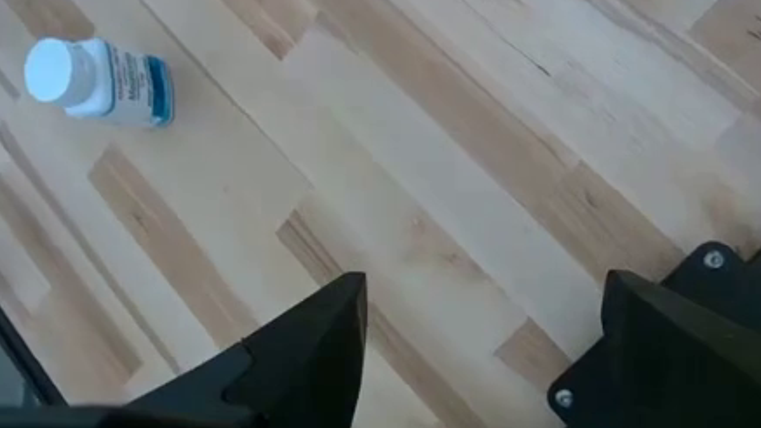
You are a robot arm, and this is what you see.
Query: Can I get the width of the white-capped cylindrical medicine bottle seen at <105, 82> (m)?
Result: Looks like 0.049 meters.
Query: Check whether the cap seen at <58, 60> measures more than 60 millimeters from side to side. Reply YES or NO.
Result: NO
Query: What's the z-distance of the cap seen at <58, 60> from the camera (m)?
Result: About 0.337 meters.
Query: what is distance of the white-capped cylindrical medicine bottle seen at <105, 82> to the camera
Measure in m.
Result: 0.356 meters from the camera.
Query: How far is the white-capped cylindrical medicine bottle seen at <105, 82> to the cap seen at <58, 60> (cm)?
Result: Roughly 2.8 centimeters.
